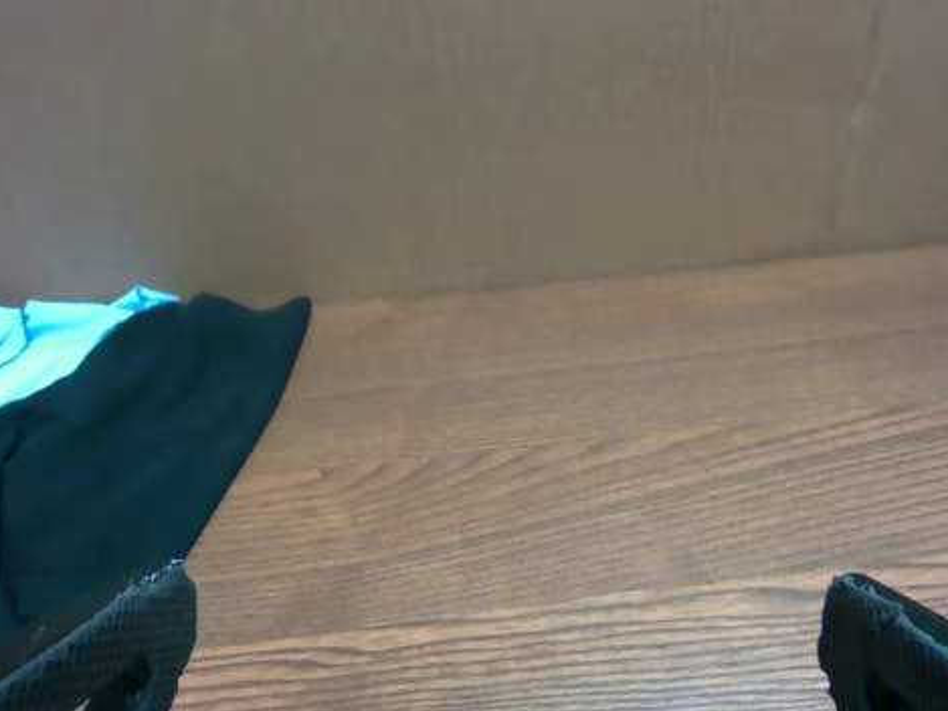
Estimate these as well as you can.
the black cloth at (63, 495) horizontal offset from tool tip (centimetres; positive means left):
25
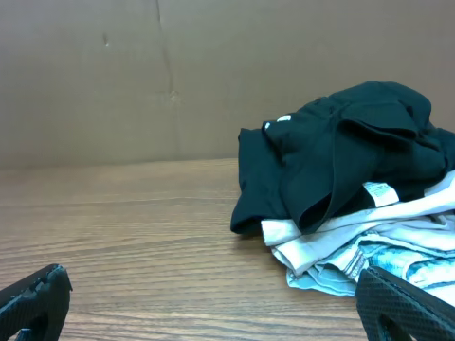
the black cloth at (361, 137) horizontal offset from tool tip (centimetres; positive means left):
-14
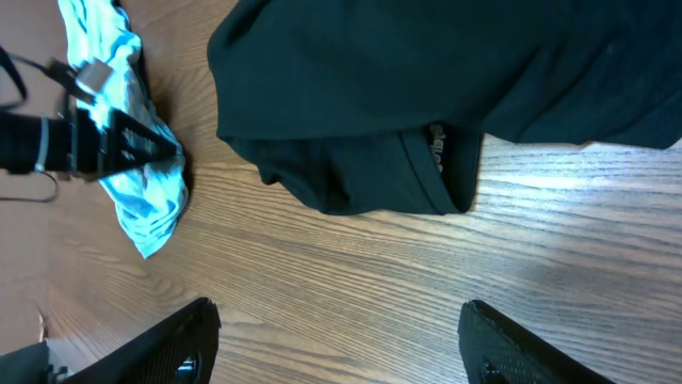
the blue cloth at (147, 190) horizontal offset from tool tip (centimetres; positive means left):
25
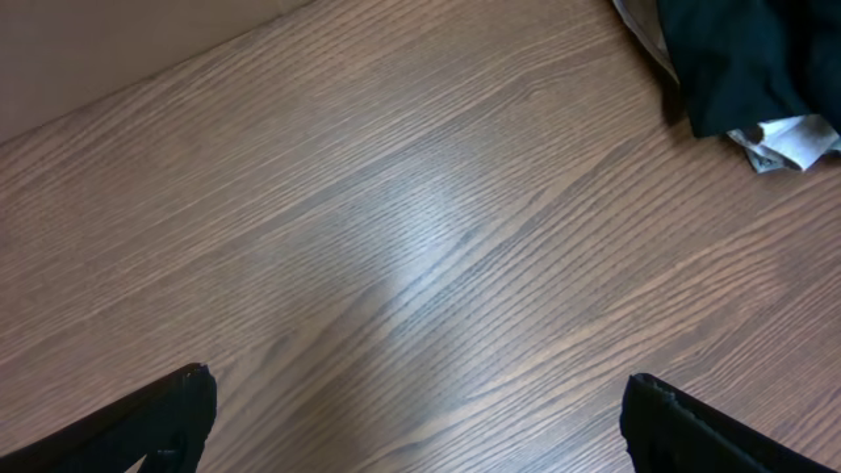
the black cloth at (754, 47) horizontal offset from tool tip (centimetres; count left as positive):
-26
